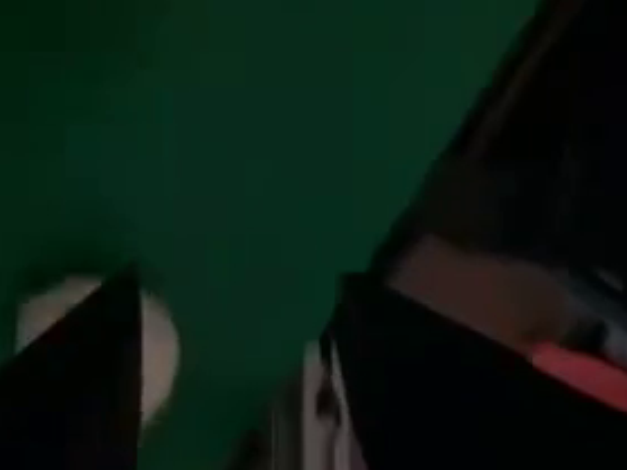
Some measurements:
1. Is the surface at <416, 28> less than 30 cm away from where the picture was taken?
Yes
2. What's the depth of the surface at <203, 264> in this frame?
Around 19.2 cm
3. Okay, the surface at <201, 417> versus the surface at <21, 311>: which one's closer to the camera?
The surface at <21, 311>
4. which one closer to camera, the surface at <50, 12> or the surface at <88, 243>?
The surface at <50, 12>
